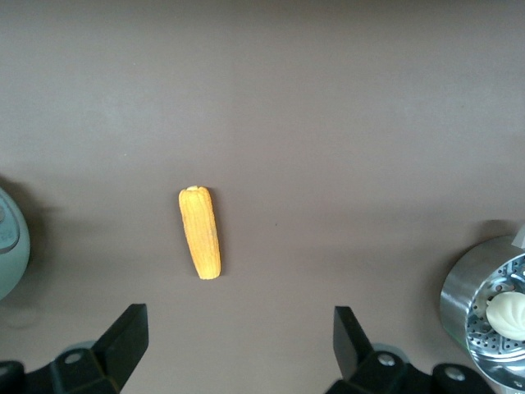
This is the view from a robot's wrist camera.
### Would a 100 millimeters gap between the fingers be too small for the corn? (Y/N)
N

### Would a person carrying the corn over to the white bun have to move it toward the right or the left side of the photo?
Right

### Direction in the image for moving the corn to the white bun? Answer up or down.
Down

